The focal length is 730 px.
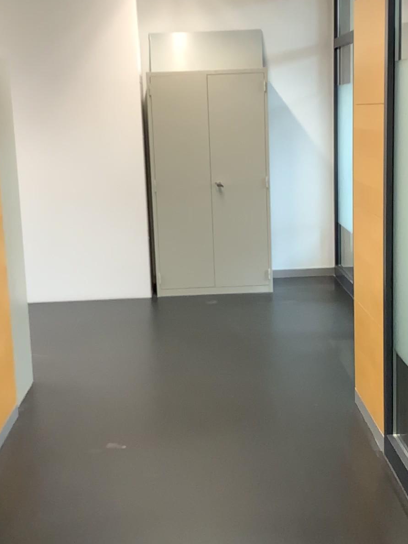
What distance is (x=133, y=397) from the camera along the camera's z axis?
13.6 ft

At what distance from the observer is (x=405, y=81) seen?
294 cm

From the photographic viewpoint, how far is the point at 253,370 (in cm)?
452

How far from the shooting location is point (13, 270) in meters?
4.02

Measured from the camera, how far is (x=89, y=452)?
11.5ft

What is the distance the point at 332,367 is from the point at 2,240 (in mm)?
2098

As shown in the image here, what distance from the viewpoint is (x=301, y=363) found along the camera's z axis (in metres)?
4.61

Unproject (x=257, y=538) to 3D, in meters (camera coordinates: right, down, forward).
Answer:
(0.20, 0.98, 2.77)

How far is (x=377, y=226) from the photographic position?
10.8 feet

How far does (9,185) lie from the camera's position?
4.00m

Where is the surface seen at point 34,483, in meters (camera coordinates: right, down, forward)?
(-0.73, 0.91, 3.23)

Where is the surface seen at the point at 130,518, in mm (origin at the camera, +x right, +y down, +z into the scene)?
(-289, 961, 2937)

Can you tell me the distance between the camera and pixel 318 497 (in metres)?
3.04
